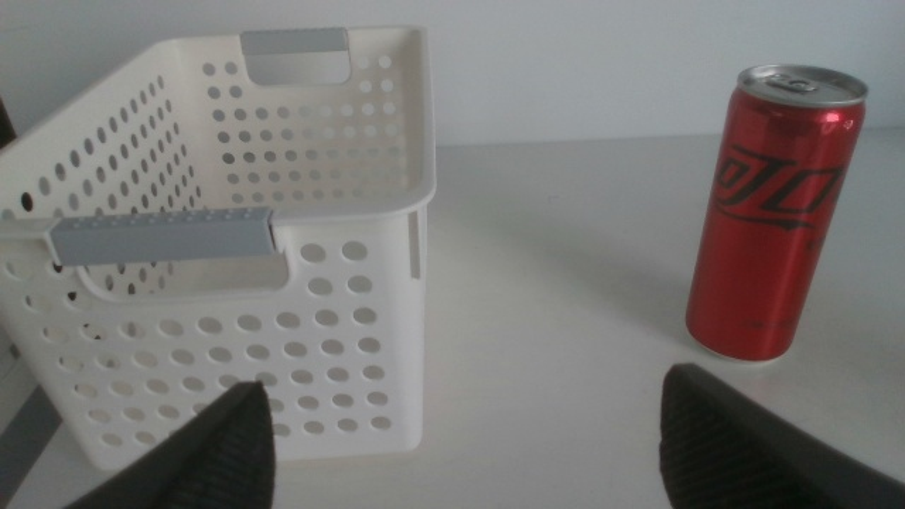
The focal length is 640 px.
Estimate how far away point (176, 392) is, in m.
0.274
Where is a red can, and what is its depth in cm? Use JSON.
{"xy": [777, 212], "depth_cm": 28.9}
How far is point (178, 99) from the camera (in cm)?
44.4
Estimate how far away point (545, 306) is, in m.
0.398
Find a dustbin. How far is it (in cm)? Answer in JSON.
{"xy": [226, 255], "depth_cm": 22.7}
